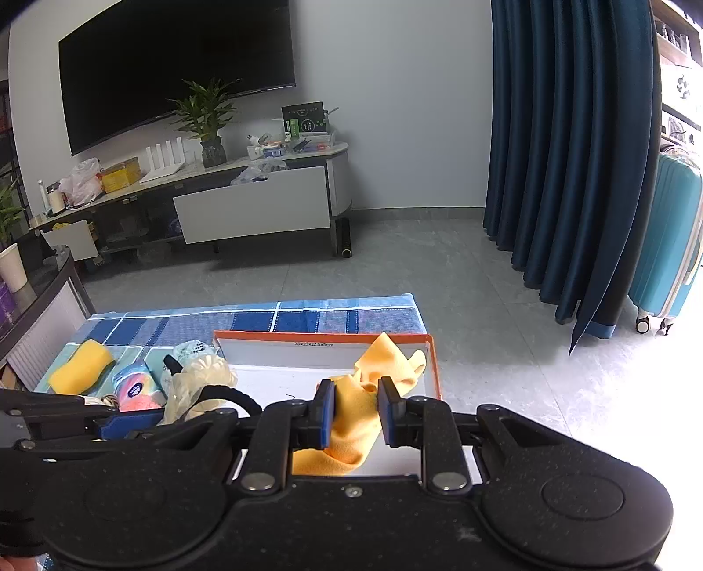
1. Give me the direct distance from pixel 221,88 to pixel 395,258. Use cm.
around 105.1cm
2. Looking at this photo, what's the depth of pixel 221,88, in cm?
around 106.4cm
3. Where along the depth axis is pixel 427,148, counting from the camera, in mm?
around 1416mm
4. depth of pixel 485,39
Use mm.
around 1043mm
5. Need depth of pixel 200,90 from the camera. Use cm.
around 101.4cm
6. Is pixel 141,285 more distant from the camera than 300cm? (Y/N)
N
